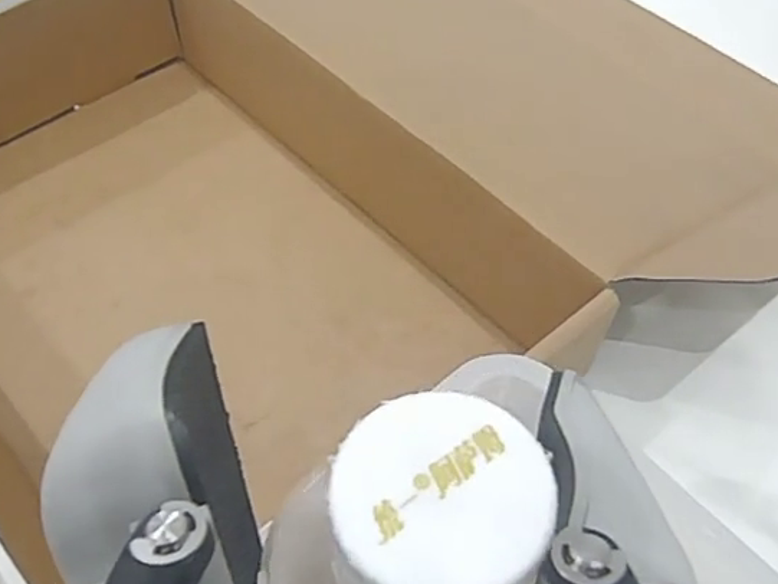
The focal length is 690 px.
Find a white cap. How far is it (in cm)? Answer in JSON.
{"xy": [443, 488], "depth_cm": 10.7}
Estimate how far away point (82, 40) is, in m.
0.37
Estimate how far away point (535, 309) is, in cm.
29.4
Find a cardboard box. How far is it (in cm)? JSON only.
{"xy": [347, 140], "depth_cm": 33.6}
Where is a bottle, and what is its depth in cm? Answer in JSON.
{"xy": [404, 557], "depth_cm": 10.1}
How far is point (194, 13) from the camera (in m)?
0.38
